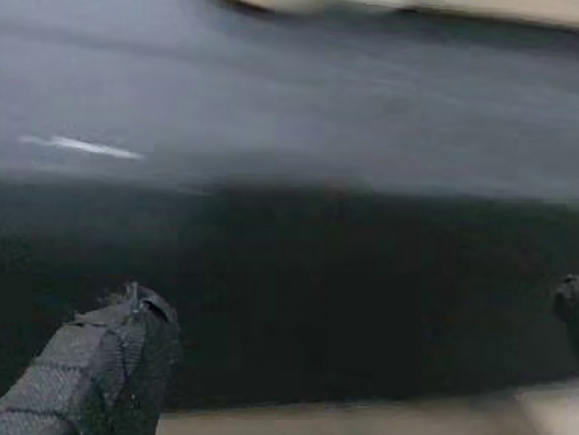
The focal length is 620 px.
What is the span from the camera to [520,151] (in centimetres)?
24.9

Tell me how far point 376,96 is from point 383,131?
0.023 metres

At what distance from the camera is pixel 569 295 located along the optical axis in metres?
0.098

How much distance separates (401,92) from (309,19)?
56 mm

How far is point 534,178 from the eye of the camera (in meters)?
0.238

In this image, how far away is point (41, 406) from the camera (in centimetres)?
6.7

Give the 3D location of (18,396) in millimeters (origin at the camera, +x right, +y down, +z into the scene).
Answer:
(-30, 20, 69)

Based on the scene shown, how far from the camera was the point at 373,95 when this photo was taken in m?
0.249

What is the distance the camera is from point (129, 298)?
0.332 feet

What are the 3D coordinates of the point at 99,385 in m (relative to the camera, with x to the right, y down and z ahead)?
(-0.023, 0.020, 0.073)

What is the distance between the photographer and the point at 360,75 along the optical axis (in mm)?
257

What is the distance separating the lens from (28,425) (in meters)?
0.065
